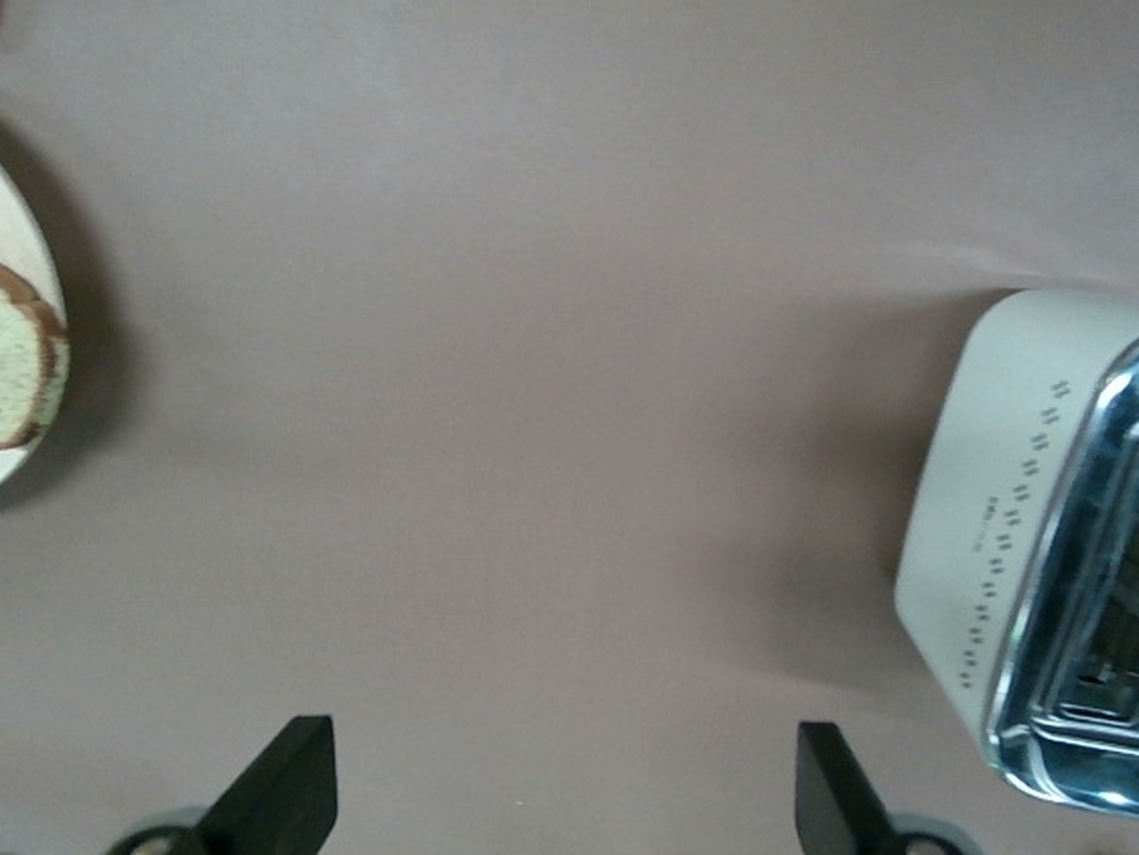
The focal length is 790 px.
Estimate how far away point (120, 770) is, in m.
0.620
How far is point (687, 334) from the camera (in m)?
0.510
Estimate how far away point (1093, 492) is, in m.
0.345
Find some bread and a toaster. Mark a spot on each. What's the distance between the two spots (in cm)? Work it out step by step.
Bread: at (17, 332), depth ~ 47.0 cm
Toaster: at (1081, 589), depth ~ 35.9 cm
Offset across the image ~ 59.3 cm
Depth offset = 47.0 - 35.9 = 11.1 cm
Straight-line distance = sqrt(offset across the image**2 + depth offset**2) = sqrt(59.3**2 + 11.1**2) = 60.3 cm
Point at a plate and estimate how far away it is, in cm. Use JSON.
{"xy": [3, 226], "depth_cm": 48.0}
